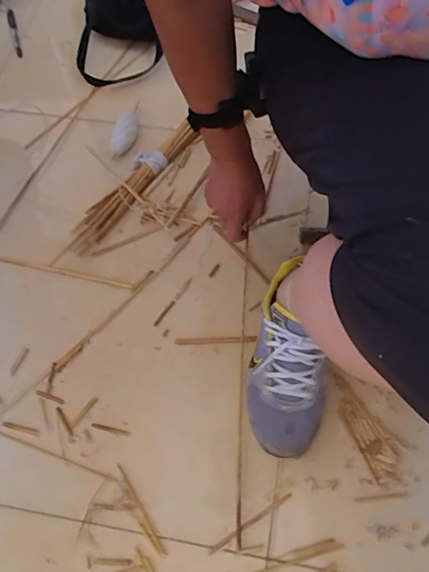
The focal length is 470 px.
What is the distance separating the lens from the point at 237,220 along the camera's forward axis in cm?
60.8

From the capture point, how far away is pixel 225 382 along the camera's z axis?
1.976 feet

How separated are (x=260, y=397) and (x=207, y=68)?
1.191 ft

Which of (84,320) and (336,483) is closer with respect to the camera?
(336,483)

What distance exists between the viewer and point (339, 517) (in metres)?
0.535

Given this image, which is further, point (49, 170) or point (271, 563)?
point (49, 170)

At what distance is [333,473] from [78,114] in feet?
2.242

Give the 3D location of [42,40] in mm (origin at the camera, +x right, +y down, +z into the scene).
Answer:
(-335, -478, 913)

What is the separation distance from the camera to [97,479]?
56.3 centimetres

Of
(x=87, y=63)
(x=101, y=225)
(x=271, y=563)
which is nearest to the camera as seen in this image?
(x=271, y=563)

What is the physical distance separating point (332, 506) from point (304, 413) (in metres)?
0.107

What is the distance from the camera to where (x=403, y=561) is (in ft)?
1.681

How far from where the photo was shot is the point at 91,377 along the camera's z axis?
0.616 m

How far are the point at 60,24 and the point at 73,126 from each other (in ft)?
0.998

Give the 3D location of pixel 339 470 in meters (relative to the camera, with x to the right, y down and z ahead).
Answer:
(0.147, 0.215, 0.555)

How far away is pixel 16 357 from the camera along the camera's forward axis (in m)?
0.638

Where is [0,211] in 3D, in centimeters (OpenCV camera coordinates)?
(-32.4, -11.4, 72.4)

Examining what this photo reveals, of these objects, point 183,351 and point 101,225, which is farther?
point 101,225

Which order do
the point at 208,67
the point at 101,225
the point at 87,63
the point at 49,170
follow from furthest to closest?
the point at 87,63 → the point at 49,170 → the point at 101,225 → the point at 208,67

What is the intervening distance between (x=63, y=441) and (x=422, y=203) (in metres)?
0.517

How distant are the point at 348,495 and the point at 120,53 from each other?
32.22 inches

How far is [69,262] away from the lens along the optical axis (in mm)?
676

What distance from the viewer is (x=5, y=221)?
2.360 feet
